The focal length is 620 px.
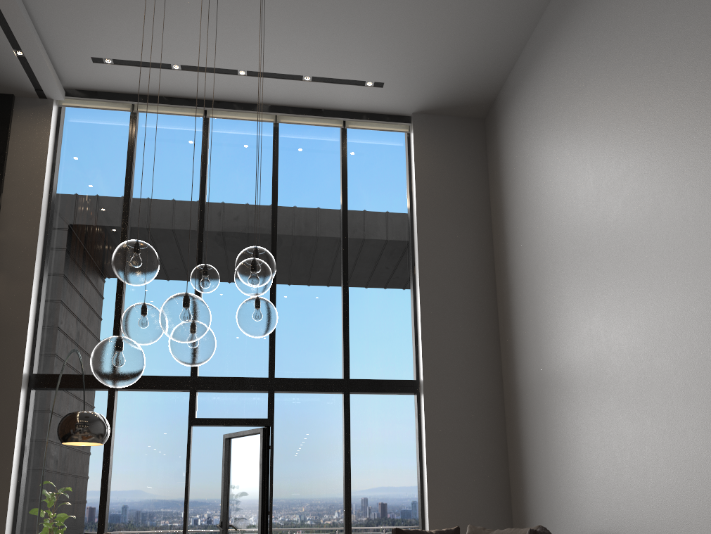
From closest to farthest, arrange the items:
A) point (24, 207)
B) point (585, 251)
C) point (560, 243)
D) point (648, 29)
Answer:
point (648, 29) → point (585, 251) → point (560, 243) → point (24, 207)

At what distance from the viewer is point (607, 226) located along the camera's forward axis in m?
5.12

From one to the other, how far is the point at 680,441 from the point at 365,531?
145 inches

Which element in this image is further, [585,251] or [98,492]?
[98,492]

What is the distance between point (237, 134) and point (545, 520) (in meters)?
5.78

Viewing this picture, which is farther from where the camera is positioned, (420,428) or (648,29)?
(420,428)

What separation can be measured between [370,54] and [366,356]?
11.0ft

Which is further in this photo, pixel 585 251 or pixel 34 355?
pixel 34 355

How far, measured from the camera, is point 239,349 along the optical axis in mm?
7027

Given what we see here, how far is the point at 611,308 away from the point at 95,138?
618 cm

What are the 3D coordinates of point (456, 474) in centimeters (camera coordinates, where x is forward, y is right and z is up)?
(656, 113, -228)

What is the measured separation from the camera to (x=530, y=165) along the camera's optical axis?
6.78 m

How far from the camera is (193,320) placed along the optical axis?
2823 millimetres

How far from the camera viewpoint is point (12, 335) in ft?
21.2

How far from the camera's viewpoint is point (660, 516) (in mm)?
4050

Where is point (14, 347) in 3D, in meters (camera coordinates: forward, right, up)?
(6.42, -3.58, -0.84)

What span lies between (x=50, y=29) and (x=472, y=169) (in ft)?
16.3

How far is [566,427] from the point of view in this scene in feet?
17.9

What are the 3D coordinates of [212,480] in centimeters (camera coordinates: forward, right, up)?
(2255, -546, -807)

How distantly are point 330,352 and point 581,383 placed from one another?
2.94 meters

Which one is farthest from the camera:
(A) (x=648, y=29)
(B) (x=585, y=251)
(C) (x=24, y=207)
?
(C) (x=24, y=207)

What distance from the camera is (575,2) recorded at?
19.9 feet

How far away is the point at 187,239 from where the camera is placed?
7443 mm
